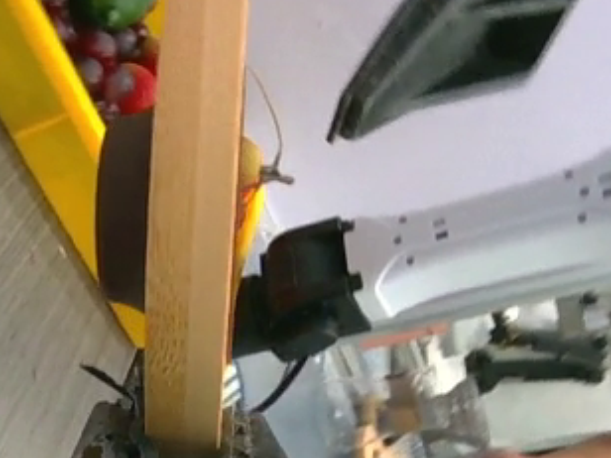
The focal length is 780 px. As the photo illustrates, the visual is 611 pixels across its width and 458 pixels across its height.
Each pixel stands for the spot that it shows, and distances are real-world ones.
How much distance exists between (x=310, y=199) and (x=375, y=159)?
3.49 inches

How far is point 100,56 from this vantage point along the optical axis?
1.501ft

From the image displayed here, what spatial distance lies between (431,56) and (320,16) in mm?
628

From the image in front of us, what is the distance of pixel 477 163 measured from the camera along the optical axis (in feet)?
2.864

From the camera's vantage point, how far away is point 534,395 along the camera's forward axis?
1601 millimetres

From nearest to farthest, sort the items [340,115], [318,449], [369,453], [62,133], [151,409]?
[151,409], [340,115], [62,133], [318,449], [369,453]

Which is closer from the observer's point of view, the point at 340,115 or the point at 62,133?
the point at 340,115

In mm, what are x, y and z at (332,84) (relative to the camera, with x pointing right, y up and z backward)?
(25, 147, -839)

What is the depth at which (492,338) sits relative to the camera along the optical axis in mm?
1553

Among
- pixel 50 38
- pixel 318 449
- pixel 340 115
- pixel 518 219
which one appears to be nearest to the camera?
pixel 340 115

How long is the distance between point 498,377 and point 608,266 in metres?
1.107

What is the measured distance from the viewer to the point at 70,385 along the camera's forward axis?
44.3 centimetres

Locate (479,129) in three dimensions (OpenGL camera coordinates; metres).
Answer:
(0.176, 0.100, -0.852)

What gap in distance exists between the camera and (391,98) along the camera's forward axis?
18.9 centimetres

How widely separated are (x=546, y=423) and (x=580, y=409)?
72 mm

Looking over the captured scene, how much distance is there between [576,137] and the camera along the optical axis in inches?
33.32

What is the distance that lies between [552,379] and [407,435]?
0.659 metres

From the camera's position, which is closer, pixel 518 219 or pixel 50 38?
pixel 50 38

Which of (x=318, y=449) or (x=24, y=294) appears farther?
(x=318, y=449)

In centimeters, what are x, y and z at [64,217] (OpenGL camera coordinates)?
(-15.0, 0.8, -47.6)

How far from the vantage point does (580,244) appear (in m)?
0.517

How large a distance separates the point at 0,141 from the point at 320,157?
1.571 feet

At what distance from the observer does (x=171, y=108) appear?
0.343 ft
